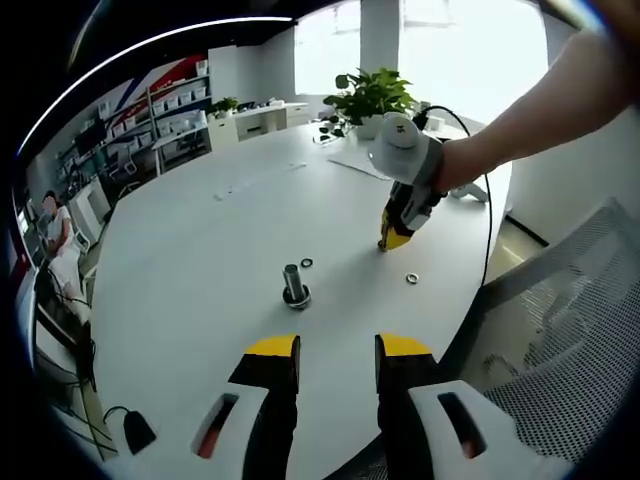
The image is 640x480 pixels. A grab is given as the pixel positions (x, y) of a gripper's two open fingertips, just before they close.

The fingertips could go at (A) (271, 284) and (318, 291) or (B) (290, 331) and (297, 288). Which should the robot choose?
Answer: A

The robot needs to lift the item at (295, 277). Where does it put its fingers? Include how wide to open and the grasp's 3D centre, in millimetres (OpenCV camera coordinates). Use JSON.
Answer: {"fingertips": [[276, 299], [310, 272]], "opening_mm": 58, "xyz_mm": [-49, 53, 258]}

